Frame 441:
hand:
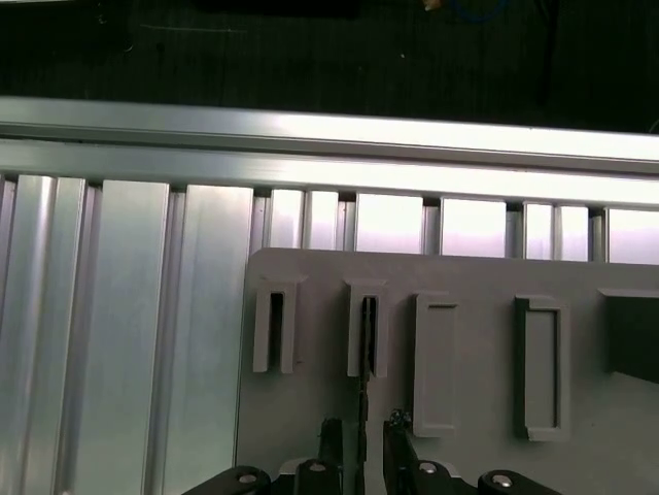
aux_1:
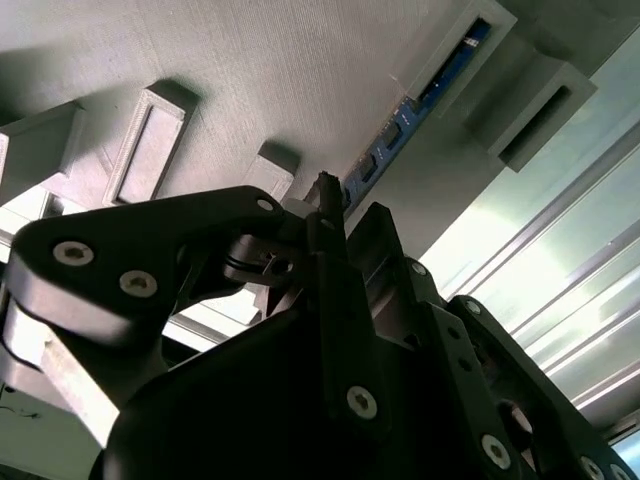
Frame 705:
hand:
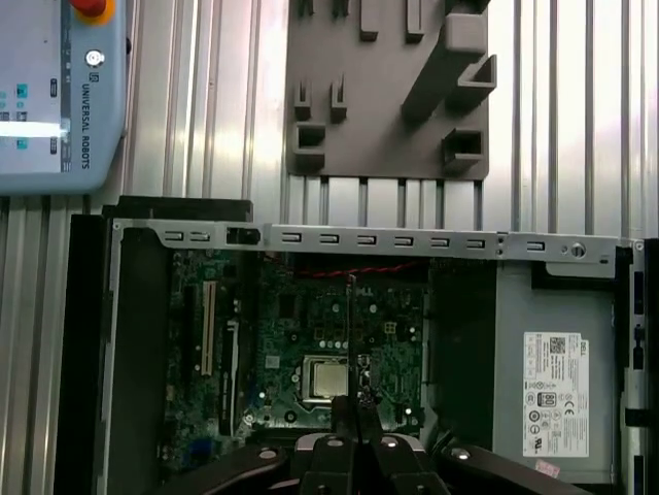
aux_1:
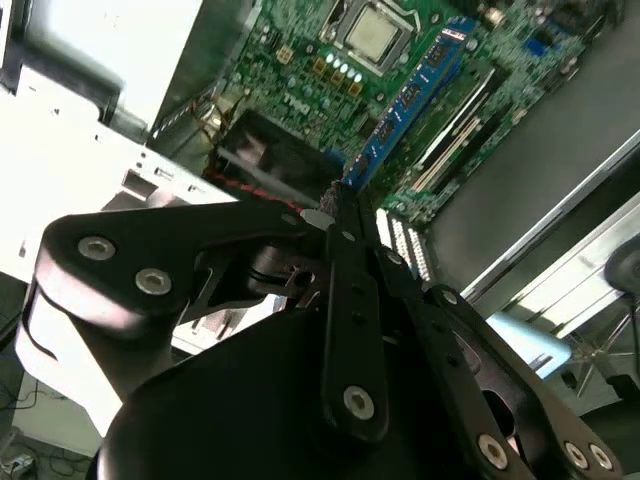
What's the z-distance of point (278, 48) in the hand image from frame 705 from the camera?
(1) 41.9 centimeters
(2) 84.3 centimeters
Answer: 1
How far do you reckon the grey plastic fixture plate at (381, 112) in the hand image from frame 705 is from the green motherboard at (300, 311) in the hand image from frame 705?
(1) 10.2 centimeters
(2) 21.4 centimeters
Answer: 2
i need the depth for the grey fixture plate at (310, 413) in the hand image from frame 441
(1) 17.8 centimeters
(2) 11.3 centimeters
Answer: 1
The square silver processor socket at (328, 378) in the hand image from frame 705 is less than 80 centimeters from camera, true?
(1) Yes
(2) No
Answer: 1
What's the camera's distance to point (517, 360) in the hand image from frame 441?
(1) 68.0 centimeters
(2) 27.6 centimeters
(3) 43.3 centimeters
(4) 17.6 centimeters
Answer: 4
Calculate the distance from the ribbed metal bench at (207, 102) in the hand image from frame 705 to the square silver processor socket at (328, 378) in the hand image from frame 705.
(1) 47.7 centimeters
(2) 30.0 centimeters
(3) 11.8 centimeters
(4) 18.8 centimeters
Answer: 2
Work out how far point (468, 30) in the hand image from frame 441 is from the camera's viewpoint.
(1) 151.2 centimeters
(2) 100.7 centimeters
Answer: 2
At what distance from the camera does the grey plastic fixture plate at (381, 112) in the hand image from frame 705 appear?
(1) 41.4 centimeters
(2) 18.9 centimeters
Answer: 1
